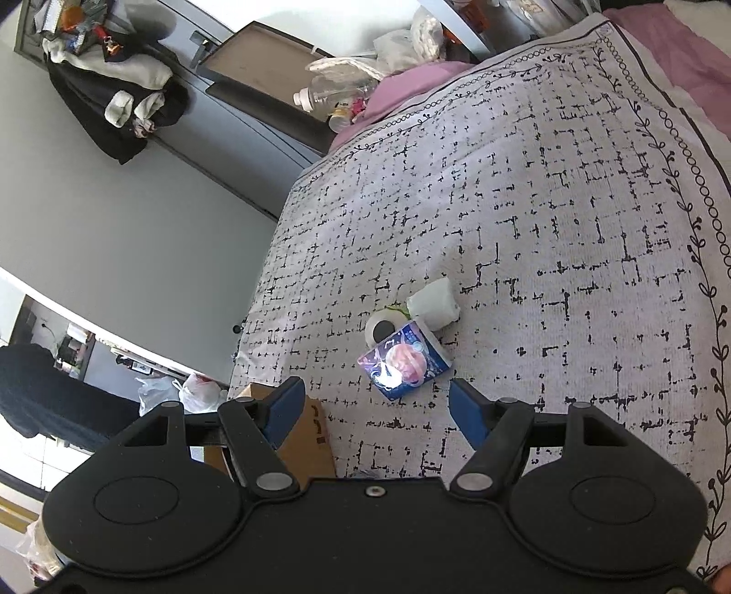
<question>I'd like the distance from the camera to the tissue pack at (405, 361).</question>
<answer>Around 0.285 metres</answer>
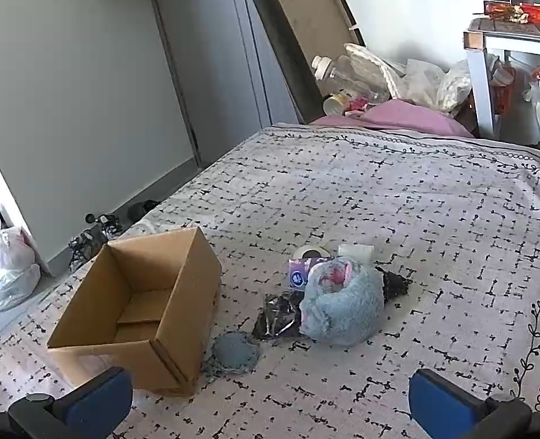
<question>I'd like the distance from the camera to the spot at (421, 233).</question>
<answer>Around 0.573 metres</answer>
